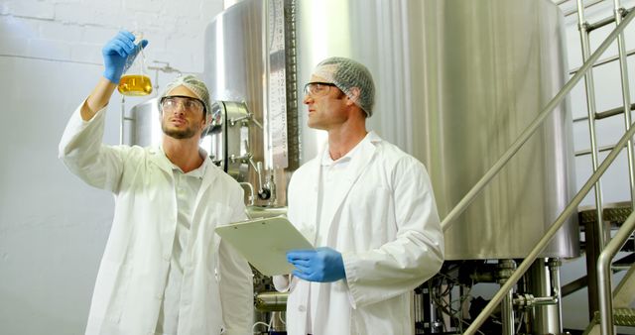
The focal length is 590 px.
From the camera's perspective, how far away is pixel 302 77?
261 centimetres

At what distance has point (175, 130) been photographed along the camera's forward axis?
1774 mm

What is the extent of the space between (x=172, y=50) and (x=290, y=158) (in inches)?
101

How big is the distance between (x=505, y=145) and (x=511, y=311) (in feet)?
2.44

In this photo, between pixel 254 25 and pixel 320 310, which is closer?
pixel 320 310

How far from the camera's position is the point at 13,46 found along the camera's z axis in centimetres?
414

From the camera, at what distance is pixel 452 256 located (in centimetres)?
236

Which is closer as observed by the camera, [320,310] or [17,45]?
[320,310]

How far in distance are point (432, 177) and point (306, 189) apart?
90 cm

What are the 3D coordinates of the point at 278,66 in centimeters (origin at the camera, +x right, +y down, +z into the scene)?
(-18, -46, 270)

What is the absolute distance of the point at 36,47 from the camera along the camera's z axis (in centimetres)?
421

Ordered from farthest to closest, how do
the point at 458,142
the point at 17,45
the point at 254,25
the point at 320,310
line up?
the point at 17,45 → the point at 254,25 → the point at 458,142 → the point at 320,310

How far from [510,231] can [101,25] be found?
344cm

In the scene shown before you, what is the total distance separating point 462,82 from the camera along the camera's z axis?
8.01ft

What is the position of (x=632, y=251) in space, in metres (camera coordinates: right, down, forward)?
(1.74, 0.46, 3.26)

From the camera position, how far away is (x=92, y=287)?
4195 mm

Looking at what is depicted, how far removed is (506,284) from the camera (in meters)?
1.90

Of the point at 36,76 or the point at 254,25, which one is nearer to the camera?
the point at 254,25

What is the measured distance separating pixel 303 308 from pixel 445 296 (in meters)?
1.74

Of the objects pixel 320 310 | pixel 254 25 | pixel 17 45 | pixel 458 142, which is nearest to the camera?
pixel 320 310

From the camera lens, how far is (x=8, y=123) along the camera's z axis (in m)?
4.04

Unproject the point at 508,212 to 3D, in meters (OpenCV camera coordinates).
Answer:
(0.80, 0.19, 2.46)

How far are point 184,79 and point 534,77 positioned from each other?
1.56m
